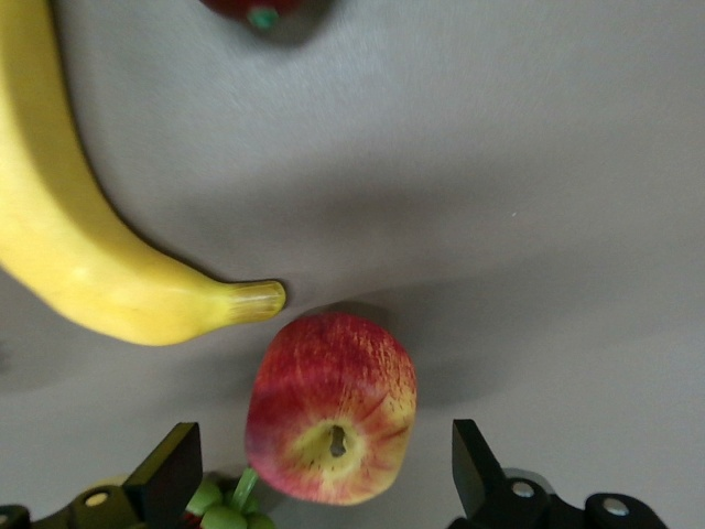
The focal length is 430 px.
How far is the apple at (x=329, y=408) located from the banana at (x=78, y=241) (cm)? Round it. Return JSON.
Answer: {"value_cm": 11}
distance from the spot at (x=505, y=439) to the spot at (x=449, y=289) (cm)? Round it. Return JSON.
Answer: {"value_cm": 10}
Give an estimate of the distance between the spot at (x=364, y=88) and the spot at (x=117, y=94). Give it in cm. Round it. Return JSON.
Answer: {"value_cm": 10}
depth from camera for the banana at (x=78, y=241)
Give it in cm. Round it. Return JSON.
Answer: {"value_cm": 16}
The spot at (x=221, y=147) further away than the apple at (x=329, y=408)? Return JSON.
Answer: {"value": true}
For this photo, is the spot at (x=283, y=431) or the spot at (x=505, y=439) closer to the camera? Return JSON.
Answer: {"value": "spot at (x=283, y=431)"}
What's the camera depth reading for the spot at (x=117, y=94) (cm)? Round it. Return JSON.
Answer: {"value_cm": 17}
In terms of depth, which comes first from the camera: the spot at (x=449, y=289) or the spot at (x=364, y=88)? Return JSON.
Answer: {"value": "spot at (x=364, y=88)"}
